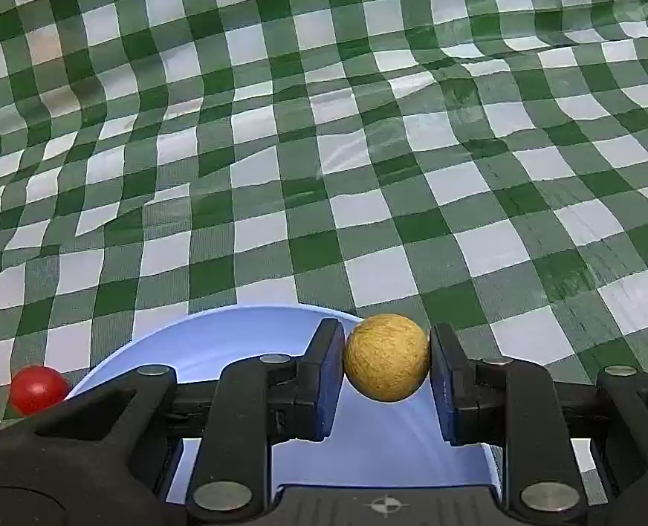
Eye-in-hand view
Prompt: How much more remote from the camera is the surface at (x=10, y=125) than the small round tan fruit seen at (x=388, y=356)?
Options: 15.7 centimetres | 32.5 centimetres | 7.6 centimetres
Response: 32.5 centimetres

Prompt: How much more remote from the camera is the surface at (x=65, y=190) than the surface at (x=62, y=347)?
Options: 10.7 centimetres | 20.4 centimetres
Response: 10.7 centimetres

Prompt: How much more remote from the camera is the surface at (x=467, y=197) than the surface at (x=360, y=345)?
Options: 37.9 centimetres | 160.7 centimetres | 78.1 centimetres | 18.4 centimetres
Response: 18.4 centimetres

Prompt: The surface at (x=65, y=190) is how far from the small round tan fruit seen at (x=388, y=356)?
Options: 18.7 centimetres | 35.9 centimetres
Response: 35.9 centimetres

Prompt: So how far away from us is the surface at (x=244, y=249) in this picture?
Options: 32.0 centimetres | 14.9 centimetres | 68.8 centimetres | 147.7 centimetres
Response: 32.0 centimetres

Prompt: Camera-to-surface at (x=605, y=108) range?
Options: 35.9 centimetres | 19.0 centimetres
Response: 35.9 centimetres

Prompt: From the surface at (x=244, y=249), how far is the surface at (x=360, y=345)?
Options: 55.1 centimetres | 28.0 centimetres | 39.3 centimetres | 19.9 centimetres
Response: 19.9 centimetres

